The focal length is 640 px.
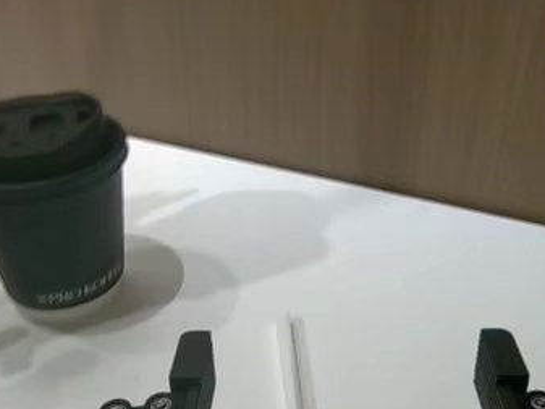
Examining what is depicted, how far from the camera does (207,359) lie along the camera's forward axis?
0.16 meters

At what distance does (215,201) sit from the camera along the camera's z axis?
47.6 cm

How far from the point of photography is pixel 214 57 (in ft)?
1.51

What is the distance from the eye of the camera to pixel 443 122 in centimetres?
41.4

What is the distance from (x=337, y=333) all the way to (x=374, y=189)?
14.5 cm

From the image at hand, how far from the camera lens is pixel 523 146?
1.312 ft

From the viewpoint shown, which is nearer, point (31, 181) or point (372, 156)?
point (31, 181)

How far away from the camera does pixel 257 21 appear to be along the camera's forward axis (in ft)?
1.42

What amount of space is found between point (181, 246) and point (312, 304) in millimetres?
106

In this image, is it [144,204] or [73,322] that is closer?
[73,322]

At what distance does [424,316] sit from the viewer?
36.6 centimetres

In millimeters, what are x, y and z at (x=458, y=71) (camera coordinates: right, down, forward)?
(117, -83, 394)

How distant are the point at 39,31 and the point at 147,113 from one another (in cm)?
10.8

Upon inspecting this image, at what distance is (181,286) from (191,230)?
0.208 ft

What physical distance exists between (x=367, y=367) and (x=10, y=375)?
0.19m

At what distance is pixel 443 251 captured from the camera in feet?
1.34

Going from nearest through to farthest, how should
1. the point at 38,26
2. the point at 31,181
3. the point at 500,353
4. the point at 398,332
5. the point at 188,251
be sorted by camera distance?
the point at 500,353
the point at 31,181
the point at 398,332
the point at 188,251
the point at 38,26

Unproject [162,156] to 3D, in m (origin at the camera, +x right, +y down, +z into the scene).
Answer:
(-0.087, -0.039, 0.515)

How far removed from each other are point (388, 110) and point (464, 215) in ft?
0.30

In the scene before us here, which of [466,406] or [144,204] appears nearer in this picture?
[466,406]

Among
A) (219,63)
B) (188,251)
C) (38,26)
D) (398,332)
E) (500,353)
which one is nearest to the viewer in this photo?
(500,353)

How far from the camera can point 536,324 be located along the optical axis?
0.36m

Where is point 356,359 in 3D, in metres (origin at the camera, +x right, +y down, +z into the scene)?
(0.045, 0.083, 0.337)
